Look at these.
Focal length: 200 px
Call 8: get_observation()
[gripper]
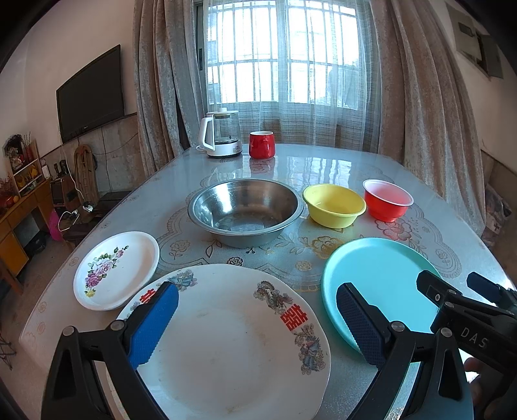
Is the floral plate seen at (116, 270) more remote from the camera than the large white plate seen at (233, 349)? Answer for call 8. yes
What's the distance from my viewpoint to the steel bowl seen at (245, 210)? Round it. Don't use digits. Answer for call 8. fourteen inches
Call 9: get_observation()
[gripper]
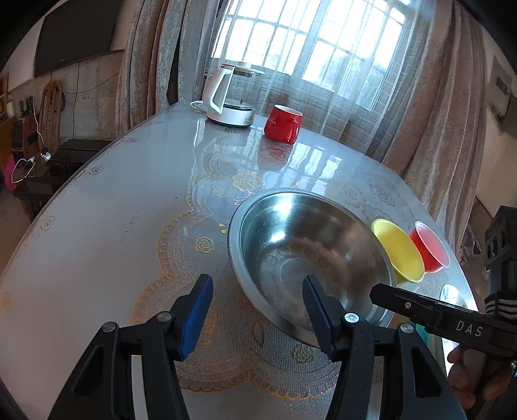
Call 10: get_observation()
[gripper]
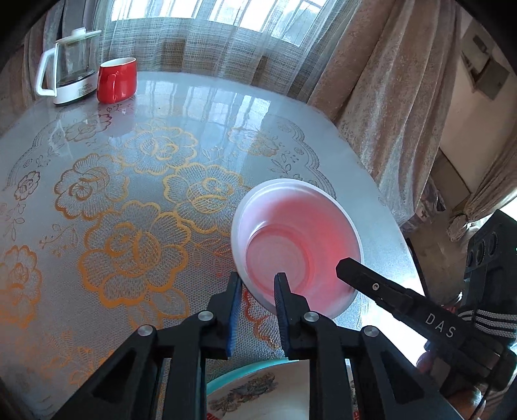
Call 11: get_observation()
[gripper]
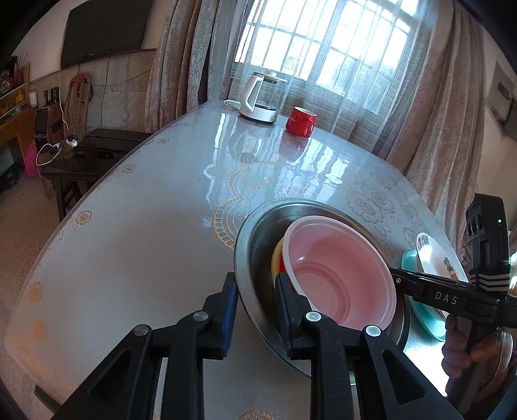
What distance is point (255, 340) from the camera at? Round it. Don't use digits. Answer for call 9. six inches
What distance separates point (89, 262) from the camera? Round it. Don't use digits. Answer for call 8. nine inches
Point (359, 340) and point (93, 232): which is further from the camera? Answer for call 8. point (93, 232)
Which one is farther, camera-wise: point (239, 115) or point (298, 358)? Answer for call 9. point (239, 115)
